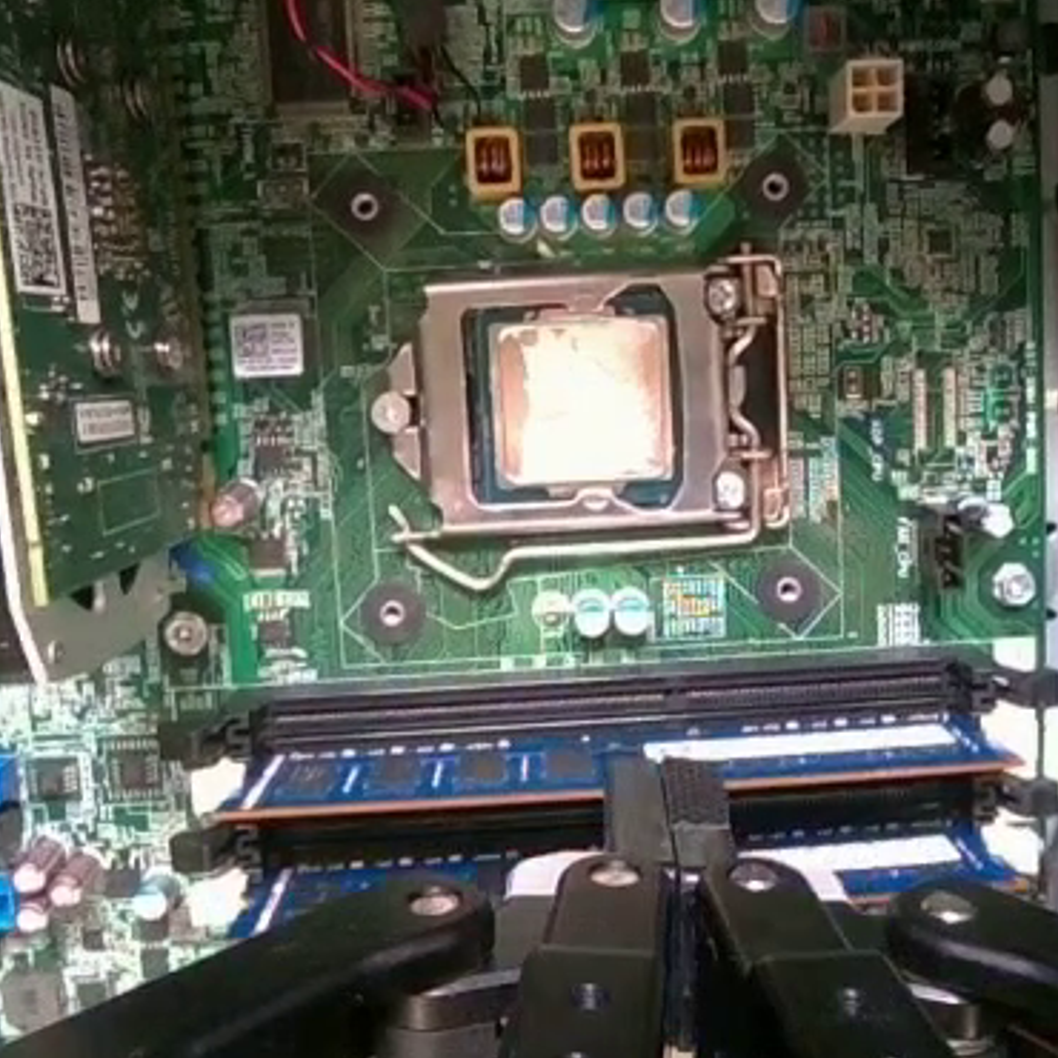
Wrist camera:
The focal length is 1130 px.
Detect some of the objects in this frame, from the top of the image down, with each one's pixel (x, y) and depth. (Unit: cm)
- blue RAM stick: [541, 767]; 19.8 cm
- blue RAM stick: [870, 870]; 19.4 cm

